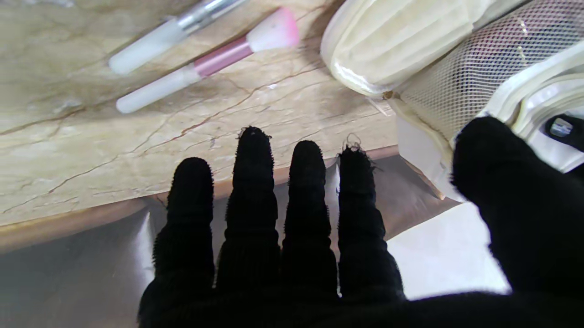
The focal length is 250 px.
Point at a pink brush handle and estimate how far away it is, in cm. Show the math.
Pixel: (234, 51)
Endpoints: (196, 71), (248, 44)
Apparent size = √((248 - 196)² + (71 - 44)²) = 59 px
True size ≈ 3.9 cm
Depth = focal length · true size / apparent size = 250 · 3.9 / 59 = 16.5 cm
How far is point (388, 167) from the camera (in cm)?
68.3
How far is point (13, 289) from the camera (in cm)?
32.0
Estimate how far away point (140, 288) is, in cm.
36.7
